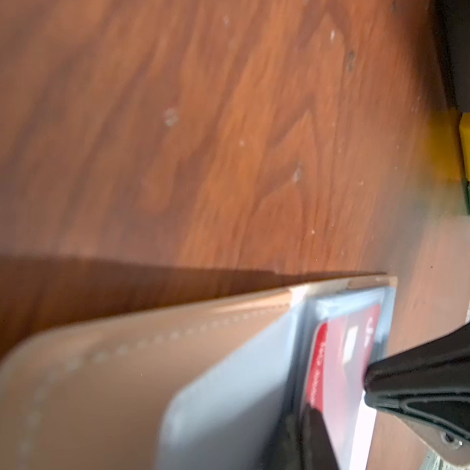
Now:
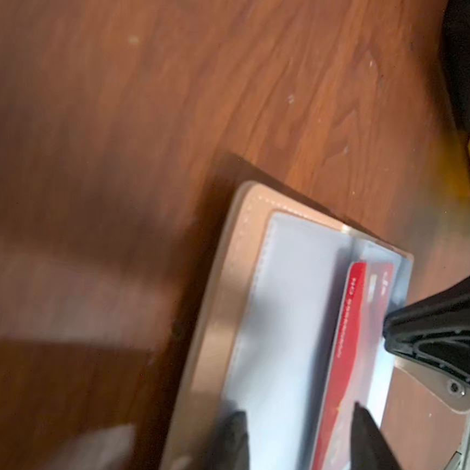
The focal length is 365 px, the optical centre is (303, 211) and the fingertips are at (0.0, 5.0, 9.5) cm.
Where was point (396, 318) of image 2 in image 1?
[380, 372]
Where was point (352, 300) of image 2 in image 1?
[321, 371]
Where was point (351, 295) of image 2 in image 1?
[318, 366]
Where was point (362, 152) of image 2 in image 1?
[324, 172]
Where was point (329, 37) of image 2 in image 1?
out of view
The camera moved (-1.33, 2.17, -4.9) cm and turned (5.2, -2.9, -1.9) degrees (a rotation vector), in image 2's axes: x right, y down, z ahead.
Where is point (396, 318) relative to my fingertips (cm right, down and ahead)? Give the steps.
Same point in image 1: (380, 372)
Lens distortion: small
With the camera's turn undone = (380, 372) rotated by (-5.2, 2.9, 1.9) degrees = (397, 419)
Parallax in y = 419 - 318 = 101 px
Pixels from centre = 419 - 211 = 208 px
Depth = (focal length * move down - pixels from centre * move ahead) / parallax = (365 * 2.17 - 208 * (-4.9)) / 101 = (792.05 - (-1019.2)) / 101 = 1811.25 / 101 = 17.9 cm
Right of the camera ≈ 4.6 cm
Down from the camera ≈ 4.9 cm
Offset = (right, down, depth) - fingertips = (4.6, 4.9, 17.9) - (0.0, 5.0, 9.5) = (4.6, -0.1, 8.4) cm
Between the fingers? no
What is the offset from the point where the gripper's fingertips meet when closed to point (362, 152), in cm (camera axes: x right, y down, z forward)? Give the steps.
Same point in image 1: (324, 172)
Lens distortion: small
With the camera's turn undone = (324, 172) rotated by (-5.2, 2.9, 1.9) degrees = (343, 206)
Parallax in y = 206 - 152 = 54 px
Pixels from centre = 206 - 211 = -5 px
Depth = (focal length * move down - pixels from centre * move ahead) / parallax = (365 * 2.17 - (-5) * (-4.9)) / 54 = (792.05 - 24.5) / 54 = 767.55 / 54 = 14.2 cm
Right of the camera ≈ 2.3 cm
Down from the camera ≈ -2.1 cm
Offset = (right, down, depth) - fingertips = (2.3, -2.1, 14.2) - (0.0, 5.0, 9.5) = (2.3, -7.1, 4.7) cm
Between the fingers? no
